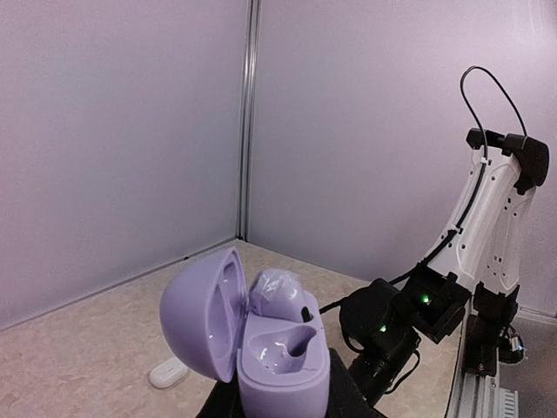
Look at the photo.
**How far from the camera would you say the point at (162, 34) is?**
630 mm

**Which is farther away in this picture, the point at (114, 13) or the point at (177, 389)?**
the point at (114, 13)

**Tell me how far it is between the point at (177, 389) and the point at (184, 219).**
523 mm

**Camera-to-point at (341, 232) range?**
864 mm

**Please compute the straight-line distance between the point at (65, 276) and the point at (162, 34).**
608 mm

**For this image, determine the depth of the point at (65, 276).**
554 mm

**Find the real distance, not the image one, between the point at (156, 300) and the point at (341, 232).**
528 mm

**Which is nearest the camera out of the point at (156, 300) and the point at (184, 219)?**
the point at (156, 300)

